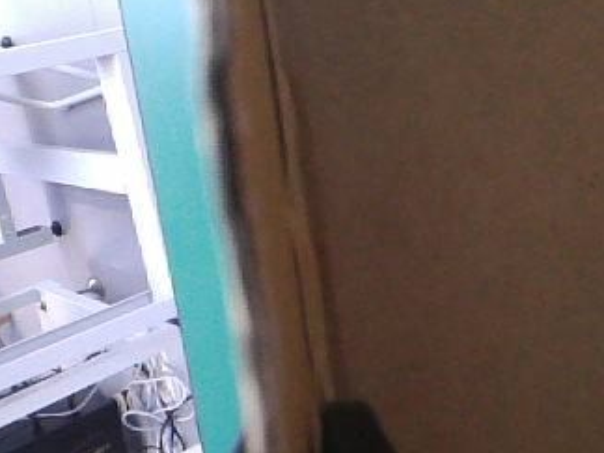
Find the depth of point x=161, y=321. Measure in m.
The depth is 1.942m.

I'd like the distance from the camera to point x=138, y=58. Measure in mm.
464mm.

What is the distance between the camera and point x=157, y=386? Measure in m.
Depth: 2.082m.

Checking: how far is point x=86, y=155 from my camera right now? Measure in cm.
Depth: 202.9cm.

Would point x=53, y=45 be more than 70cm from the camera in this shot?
Yes

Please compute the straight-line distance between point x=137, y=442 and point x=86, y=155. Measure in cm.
67.8cm

